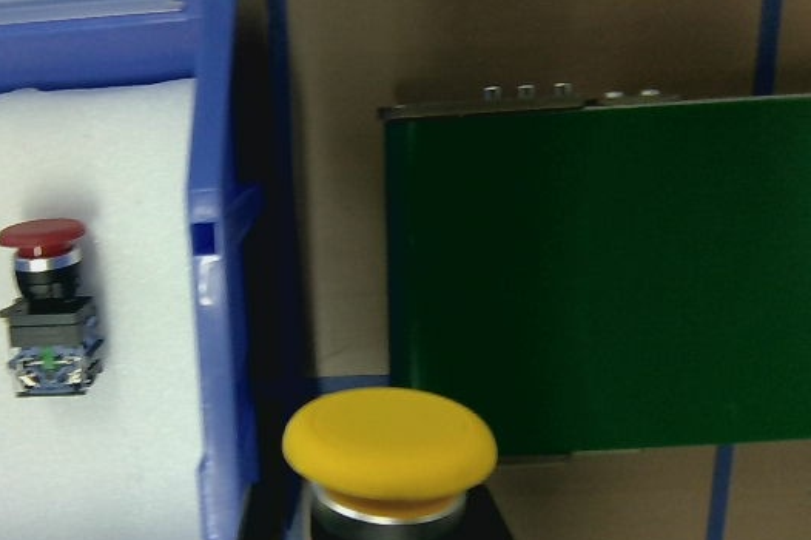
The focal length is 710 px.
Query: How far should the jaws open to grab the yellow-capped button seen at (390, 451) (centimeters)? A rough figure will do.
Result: 4 cm
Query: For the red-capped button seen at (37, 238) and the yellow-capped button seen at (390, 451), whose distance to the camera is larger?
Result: the red-capped button
